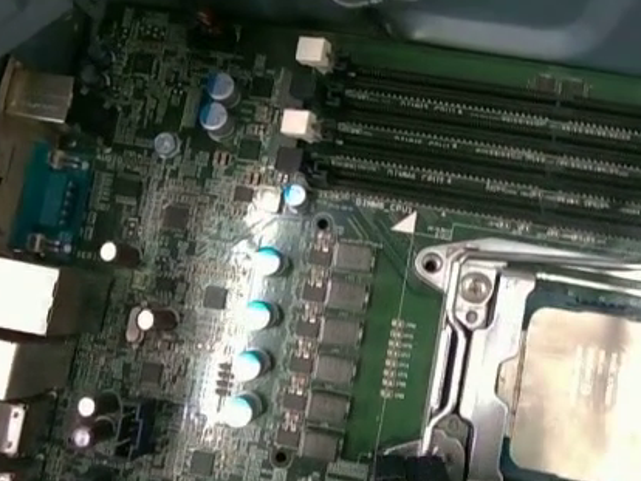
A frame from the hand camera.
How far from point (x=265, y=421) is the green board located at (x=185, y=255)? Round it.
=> ~5 cm
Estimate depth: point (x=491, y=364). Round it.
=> ~16 cm
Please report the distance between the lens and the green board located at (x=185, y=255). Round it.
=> ~18 cm
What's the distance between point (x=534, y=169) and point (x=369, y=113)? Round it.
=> ~5 cm
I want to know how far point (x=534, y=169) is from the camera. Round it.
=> ~17 cm
